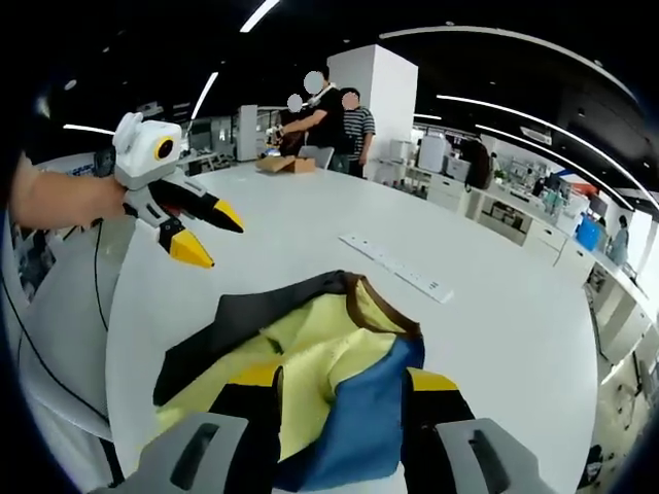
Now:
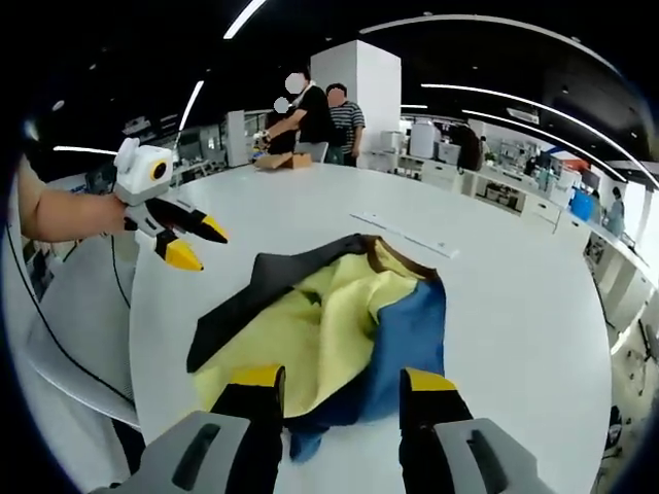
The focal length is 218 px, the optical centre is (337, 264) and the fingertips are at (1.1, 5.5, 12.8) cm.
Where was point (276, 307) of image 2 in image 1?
[239, 353]
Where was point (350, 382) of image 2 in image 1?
[297, 453]
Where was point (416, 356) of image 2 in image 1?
[373, 431]
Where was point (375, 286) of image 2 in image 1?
[341, 350]
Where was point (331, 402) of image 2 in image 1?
[278, 469]
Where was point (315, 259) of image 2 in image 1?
[288, 299]
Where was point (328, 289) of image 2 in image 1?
[292, 345]
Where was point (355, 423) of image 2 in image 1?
[298, 491]
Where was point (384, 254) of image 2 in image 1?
[365, 299]
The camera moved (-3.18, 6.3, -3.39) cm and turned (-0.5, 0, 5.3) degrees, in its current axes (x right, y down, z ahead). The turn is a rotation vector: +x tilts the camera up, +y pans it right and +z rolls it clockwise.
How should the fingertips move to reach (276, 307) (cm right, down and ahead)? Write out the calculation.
Match in image 1: (239, 353)
Lens distortion: too large to triangulate
Depth ≈ 26.6 cm
Right of the camera ≈ -7.7 cm
Down from the camera ≈ 5.4 cm
From the fingertips = (right, down, depth) - fingertips = (-7.7, 5.4, 26.6) - (1.1, 5.5, 12.8) = (-8.8, -0.1, 13.8) cm
If I closed now, would that point be between the fingertips? no
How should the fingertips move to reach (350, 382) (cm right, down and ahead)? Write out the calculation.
Match in image 1: (297, 453)
Lens distortion: too large to triangulate
Depth ≈ 17.5 cm
Right of the camera ≈ 1.2 cm
Down from the camera ≈ 10.6 cm
From the fingertips = (right, down, depth) - fingertips = (1.2, 10.6, 17.5) - (1.1, 5.5, 12.8) = (0.1, 5.1, 4.7) cm
If I closed now, would that point be between the fingertips? no
